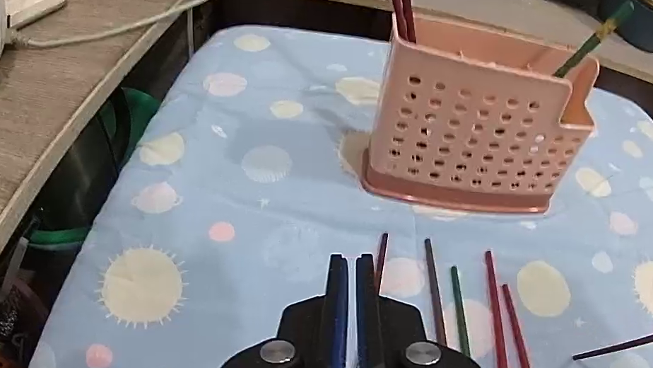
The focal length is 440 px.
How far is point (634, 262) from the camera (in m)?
0.355
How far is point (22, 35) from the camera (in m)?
0.348
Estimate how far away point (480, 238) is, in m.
0.357
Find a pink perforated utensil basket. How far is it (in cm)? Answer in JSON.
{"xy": [475, 119], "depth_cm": 31.9}
